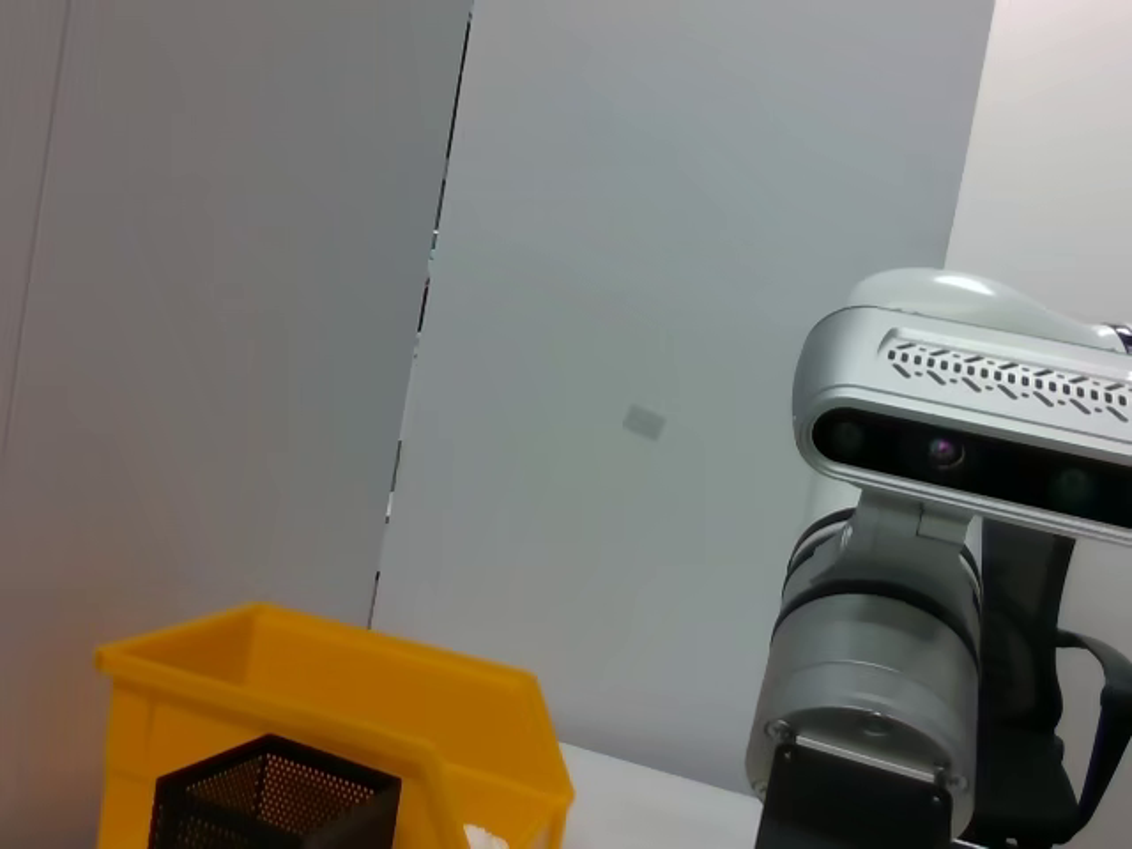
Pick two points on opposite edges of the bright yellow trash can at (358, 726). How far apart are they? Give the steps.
Actual size ~ 22.3 cm
Opposite edges: (110, 726), (550, 726)
Apparent size = 550 - 110 = 440 px
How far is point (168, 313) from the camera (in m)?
0.596
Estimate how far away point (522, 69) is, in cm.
85.3
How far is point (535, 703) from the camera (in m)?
0.592
